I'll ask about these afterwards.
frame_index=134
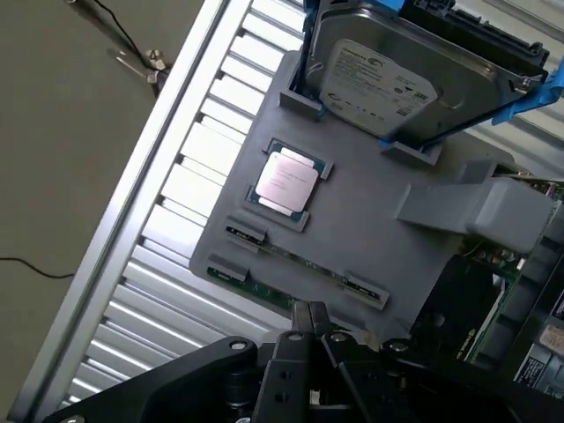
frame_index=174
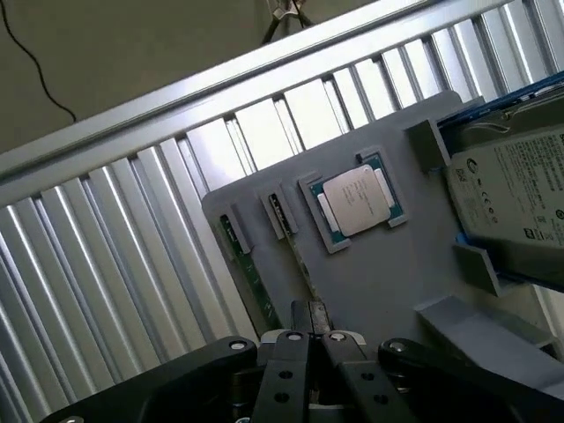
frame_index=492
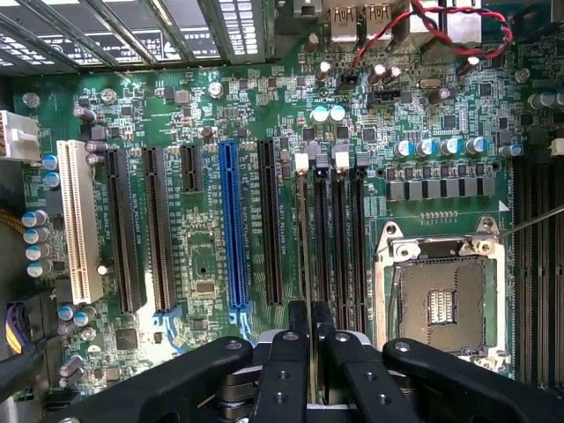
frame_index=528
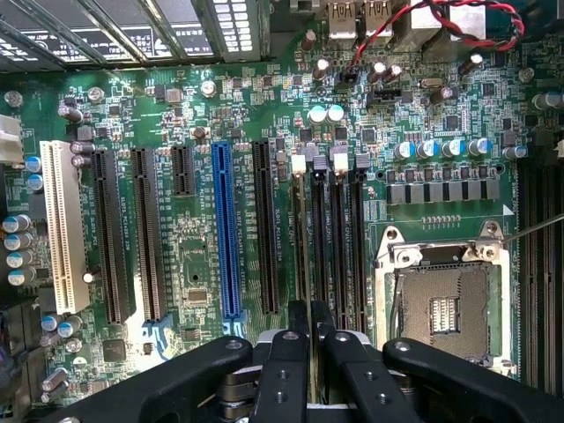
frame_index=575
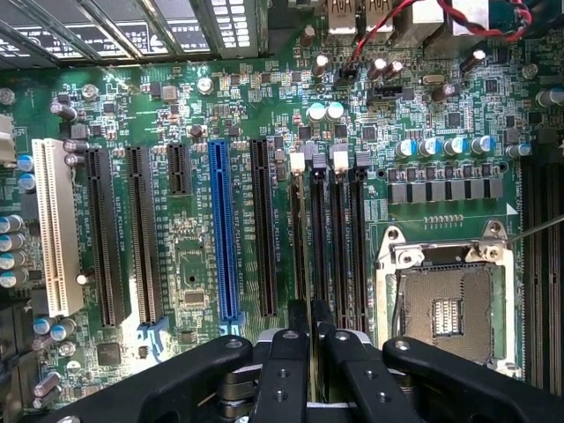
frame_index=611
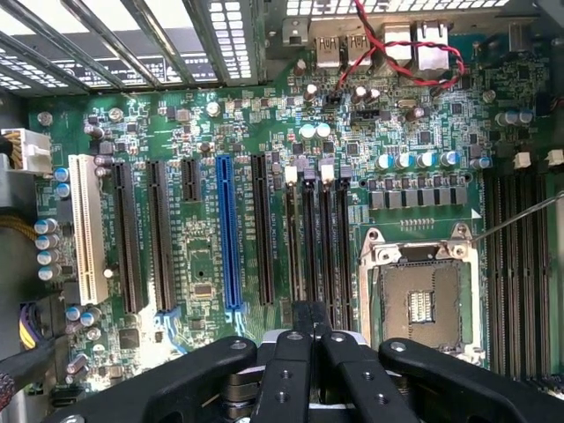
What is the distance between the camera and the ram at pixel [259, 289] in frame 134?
0.286 meters

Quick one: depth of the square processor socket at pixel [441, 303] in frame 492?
0.200 meters

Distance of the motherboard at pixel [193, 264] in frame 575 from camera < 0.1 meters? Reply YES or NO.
NO

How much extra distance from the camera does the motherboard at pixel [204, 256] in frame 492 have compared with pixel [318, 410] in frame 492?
0.116 meters

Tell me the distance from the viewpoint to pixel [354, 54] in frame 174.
0.259 meters

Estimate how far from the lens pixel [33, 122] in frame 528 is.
0.179 meters

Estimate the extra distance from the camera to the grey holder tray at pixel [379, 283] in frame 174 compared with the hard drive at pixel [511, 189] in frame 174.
0.076 meters

